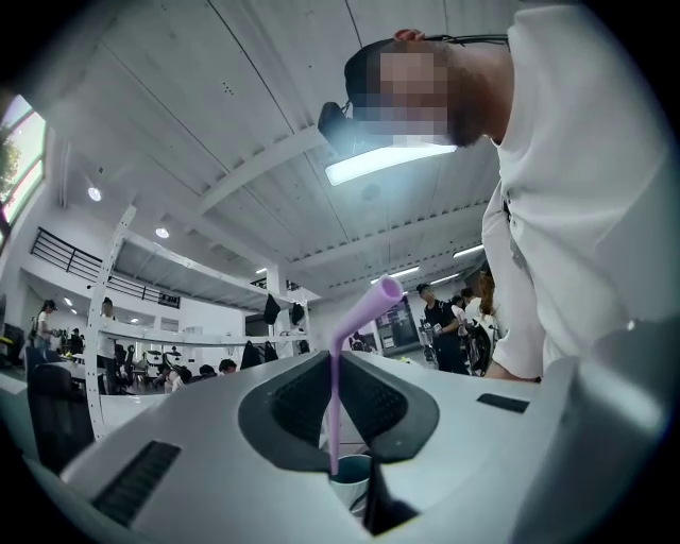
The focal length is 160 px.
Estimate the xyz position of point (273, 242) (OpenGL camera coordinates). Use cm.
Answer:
(-98.9, 46.7, -244.4)

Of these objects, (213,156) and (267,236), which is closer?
(213,156)

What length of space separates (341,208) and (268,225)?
3.331 feet

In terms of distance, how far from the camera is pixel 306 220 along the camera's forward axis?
6.937ft

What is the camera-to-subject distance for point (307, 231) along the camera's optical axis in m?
2.34

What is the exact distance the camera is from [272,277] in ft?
7.51

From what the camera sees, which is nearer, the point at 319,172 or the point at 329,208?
the point at 319,172

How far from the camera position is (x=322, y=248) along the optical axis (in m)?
2.84

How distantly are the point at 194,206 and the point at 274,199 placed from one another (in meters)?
0.84

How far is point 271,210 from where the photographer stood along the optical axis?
1.81 m

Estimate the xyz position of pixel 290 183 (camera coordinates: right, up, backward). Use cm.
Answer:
(-46.8, 92.8, -151.4)

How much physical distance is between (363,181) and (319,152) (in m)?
0.58

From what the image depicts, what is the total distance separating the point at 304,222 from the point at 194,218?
133.0 cm

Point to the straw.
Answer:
(333, 404)

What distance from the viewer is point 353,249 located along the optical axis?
267.6cm

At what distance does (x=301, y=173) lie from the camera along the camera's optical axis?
143.5cm

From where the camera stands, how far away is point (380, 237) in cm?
251.5

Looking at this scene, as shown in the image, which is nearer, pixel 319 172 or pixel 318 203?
pixel 319 172
